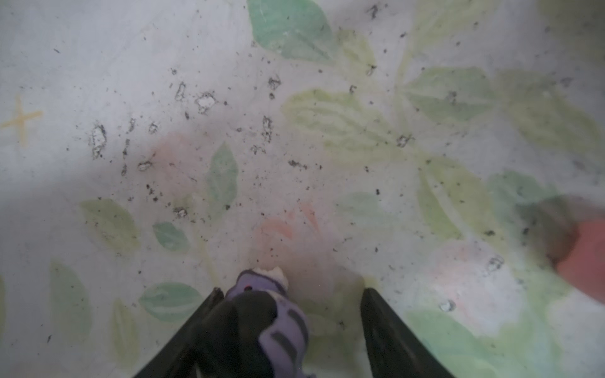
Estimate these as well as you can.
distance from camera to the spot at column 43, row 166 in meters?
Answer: Around 0.129 metres.
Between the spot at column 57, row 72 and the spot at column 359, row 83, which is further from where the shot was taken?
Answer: The spot at column 57, row 72.
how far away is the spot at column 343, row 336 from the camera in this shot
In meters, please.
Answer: Around 0.099 metres.
